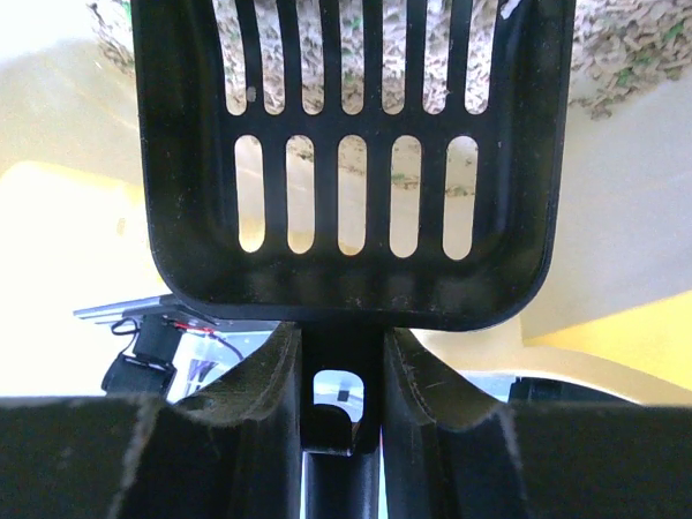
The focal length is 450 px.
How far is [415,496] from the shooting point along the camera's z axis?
0.220 ft

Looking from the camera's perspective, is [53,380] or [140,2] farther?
[53,380]

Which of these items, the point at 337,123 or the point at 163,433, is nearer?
the point at 163,433

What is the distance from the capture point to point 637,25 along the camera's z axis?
14.3 cm

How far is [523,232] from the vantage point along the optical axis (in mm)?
121

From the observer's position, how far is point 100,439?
32 mm

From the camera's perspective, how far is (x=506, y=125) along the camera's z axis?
0.407 ft

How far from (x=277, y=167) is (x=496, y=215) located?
65 mm

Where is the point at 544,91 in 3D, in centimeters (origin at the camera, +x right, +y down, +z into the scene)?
(4.9, -4.1, 11.0)

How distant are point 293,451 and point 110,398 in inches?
2.68

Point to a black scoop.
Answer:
(355, 156)

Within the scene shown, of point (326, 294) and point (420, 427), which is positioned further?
point (326, 294)

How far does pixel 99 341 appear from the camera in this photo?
897 millimetres

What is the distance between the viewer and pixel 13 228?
6.72 inches

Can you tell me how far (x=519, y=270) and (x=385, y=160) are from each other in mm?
47

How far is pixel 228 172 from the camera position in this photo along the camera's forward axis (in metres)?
0.134

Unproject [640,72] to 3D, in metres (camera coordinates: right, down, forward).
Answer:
(0.104, -0.066, 0.158)
